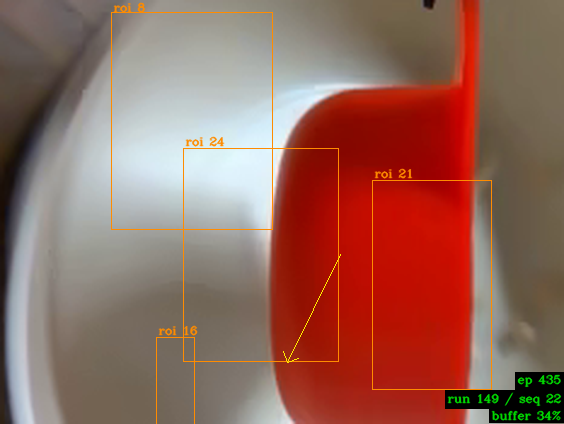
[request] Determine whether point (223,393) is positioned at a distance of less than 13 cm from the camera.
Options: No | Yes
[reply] No
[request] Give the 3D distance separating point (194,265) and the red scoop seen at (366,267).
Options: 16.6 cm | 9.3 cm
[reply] 9.3 cm
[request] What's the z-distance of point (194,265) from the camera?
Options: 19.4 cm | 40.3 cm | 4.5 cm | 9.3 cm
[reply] 19.4 cm
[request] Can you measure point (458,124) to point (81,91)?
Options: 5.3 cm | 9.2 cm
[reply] 5.3 cm
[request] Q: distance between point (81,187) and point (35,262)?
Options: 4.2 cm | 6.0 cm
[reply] 6.0 cm
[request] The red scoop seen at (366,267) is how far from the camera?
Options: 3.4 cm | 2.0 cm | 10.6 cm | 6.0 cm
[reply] 10.6 cm
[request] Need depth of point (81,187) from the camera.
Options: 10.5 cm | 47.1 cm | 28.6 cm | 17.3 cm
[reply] 17.3 cm
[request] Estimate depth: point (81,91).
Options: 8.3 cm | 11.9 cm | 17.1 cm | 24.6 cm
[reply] 11.9 cm
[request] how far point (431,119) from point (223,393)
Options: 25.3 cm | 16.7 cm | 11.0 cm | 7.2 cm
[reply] 11.0 cm
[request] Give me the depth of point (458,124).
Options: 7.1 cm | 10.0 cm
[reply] 10.0 cm
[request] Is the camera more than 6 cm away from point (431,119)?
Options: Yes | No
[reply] Yes
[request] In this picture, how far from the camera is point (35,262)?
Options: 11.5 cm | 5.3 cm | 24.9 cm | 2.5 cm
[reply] 11.5 cm
